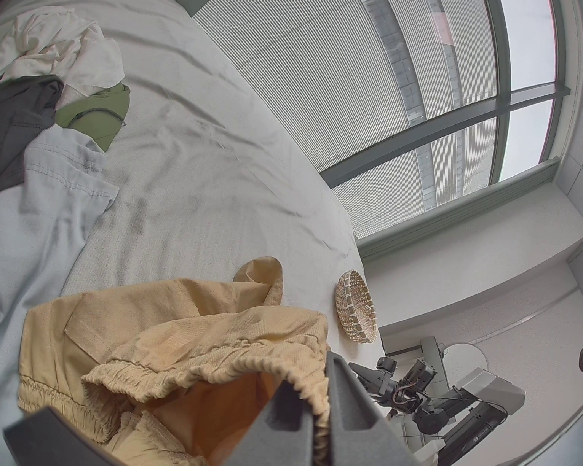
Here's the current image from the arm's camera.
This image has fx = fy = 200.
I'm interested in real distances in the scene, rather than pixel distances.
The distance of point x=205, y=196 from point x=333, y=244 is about sixty-six centimetres.
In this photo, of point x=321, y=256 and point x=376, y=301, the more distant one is point x=376, y=301.
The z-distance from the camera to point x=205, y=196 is thirty-six centimetres.
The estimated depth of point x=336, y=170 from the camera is one hundred forty-six centimetres.
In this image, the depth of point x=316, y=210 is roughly ninety centimetres.
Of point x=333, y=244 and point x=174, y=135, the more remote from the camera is point x=333, y=244.
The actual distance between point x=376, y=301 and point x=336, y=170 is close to one hundred thirty-seven centimetres.
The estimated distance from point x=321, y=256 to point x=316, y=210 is twenty-six centimetres.
